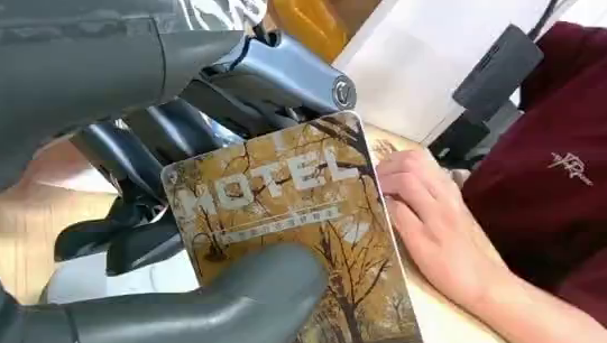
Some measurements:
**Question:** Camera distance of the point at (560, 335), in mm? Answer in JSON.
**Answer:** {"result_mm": 380}

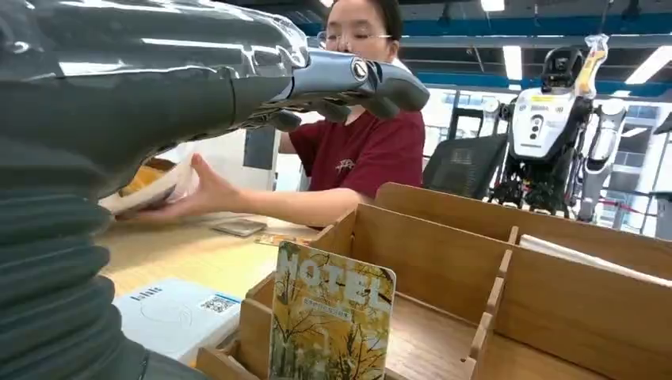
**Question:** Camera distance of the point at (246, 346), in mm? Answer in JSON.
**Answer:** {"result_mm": 150}

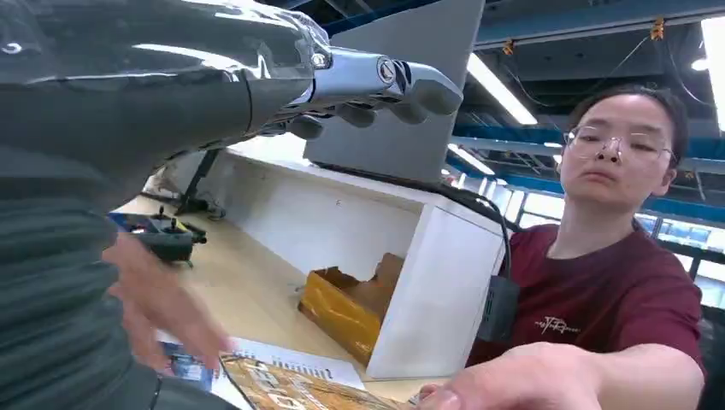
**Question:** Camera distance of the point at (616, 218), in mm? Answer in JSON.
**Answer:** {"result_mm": 620}

